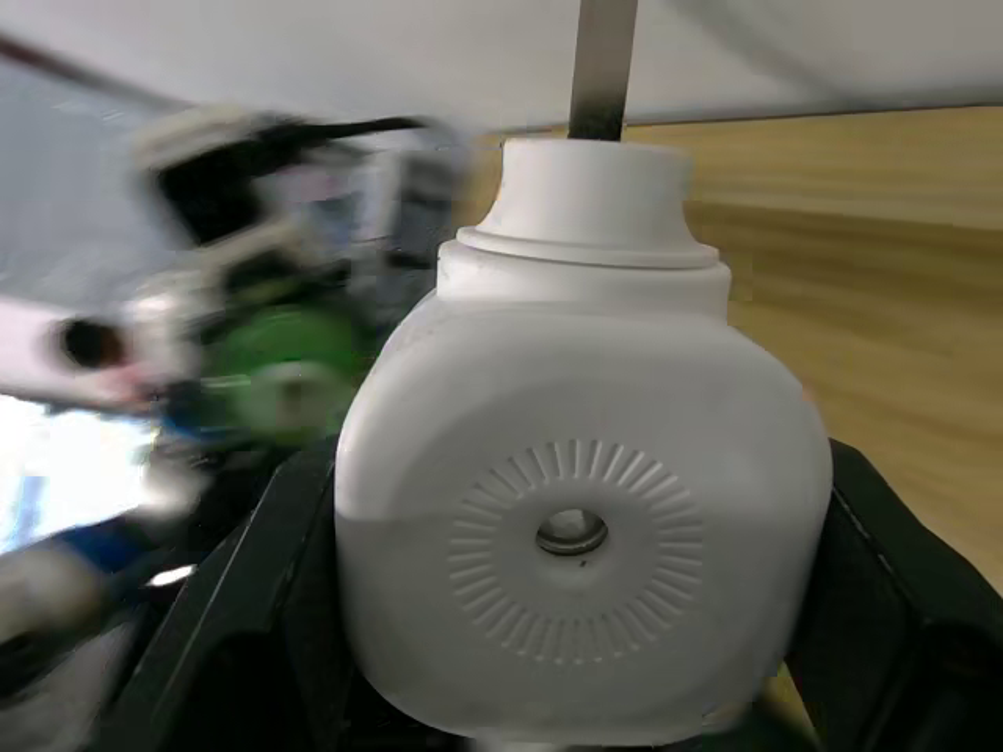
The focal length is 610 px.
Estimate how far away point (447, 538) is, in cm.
6.8
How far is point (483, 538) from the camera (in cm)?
6.8
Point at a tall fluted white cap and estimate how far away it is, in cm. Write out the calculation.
Pixel: (580, 202)
Edges: (586, 264), (596, 142)
Size in the image = √((596 - 586)² + (264 - 142)²) = 122 px
Real size ≈ 1.3 cm
Distance from the camera = focal length · real size / size in the image = 610 · 1.3 / 122 = 6.5 cm
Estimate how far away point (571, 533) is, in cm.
7.4
